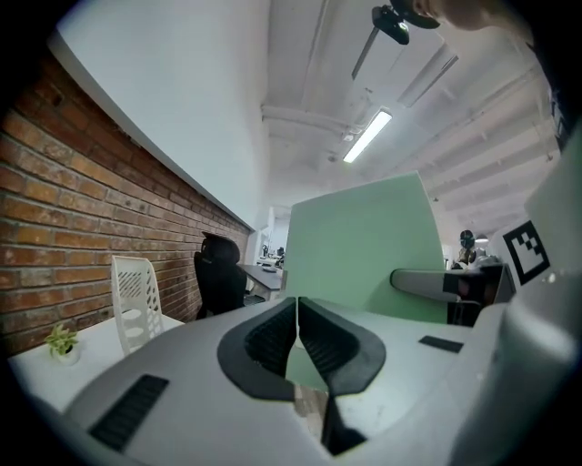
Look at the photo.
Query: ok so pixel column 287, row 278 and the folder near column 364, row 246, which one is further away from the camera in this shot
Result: pixel column 287, row 278
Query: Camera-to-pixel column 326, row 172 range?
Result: around 335 cm
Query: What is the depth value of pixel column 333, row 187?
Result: around 338 cm
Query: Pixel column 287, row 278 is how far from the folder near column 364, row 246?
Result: around 14 cm
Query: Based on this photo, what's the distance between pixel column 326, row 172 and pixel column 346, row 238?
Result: around 356 cm
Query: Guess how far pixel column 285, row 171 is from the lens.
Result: around 321 cm
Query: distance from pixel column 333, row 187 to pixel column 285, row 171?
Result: around 129 cm
